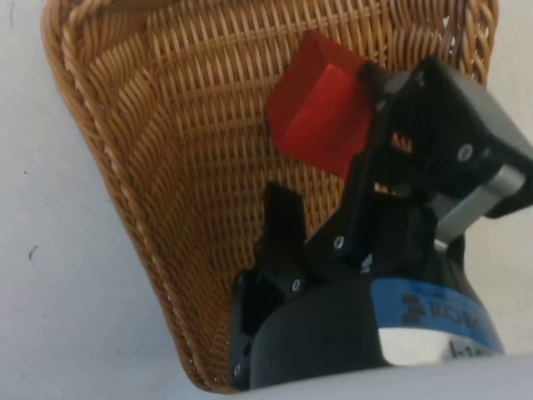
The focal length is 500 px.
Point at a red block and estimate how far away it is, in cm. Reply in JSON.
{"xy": [321, 103], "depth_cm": 23.6}
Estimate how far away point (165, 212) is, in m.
0.297
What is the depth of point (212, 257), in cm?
36.0
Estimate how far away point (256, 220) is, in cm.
34.1
